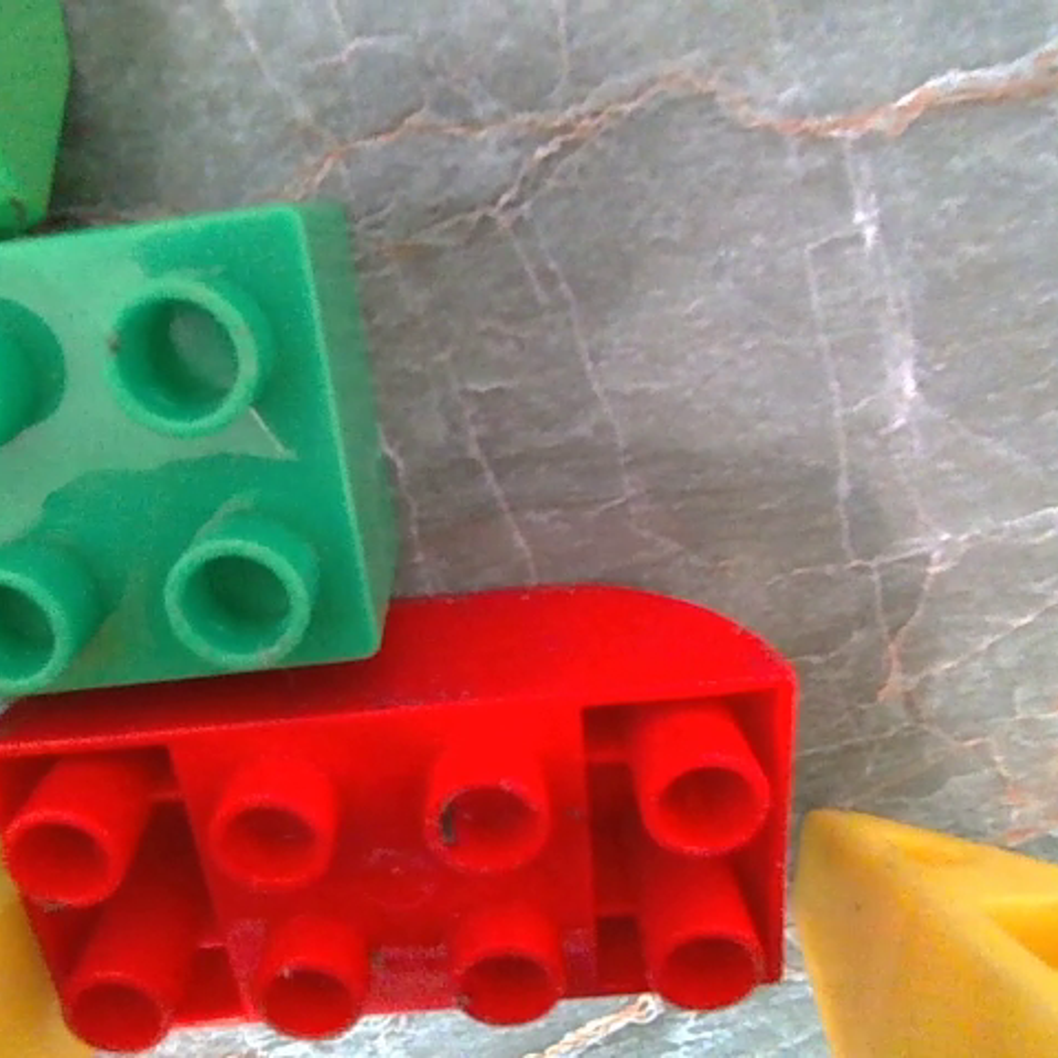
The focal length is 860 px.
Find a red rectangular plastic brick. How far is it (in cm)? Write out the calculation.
Pixel: (503, 816)
Opposite edges: (5, 846), (788, 785)
Apparent span = √((788 − 5)² + (846 − 785)²) = 785 px
Physical span ≈ 6.0 cm
Depth = focal length × physical span ÷ apparent span = 860 × 6.0 ÷ 785 = 6.6 cm
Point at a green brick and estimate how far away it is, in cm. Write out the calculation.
Pixel: (67, 461)
Opposite edges: (31, 241), (78, 686)
Apparent span = √((78 − 31)² + (686 − 241)²) = 447 px
Physical span ≈ 3.1 cm
Depth = focal length × physical span ÷ apparent span = 860 × 3.1 ÷ 447 = 6.0 cm
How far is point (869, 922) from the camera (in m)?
0.076
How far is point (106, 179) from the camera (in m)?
0.069
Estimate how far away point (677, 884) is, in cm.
6.9
